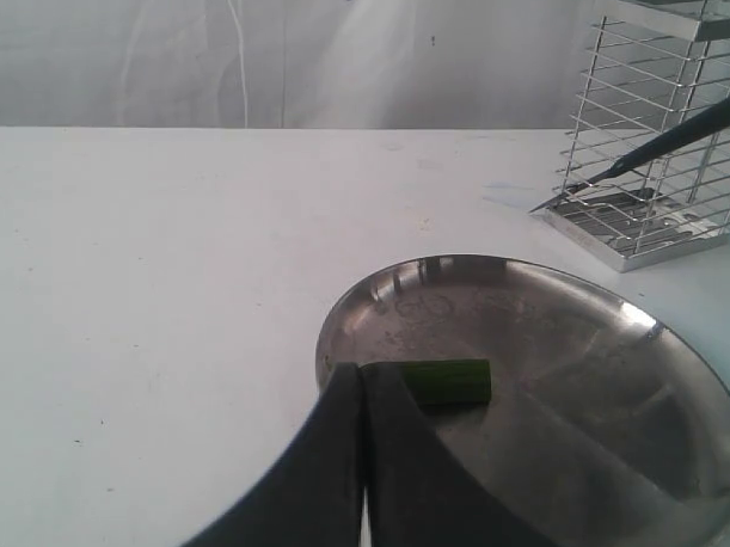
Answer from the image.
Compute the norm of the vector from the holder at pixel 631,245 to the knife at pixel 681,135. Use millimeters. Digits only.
110
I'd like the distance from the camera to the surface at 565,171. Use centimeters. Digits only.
69.1
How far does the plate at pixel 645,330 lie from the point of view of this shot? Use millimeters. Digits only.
427
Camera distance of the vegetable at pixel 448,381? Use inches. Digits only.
13.5
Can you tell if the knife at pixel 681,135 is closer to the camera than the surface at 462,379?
No
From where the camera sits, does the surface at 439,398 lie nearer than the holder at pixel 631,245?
Yes
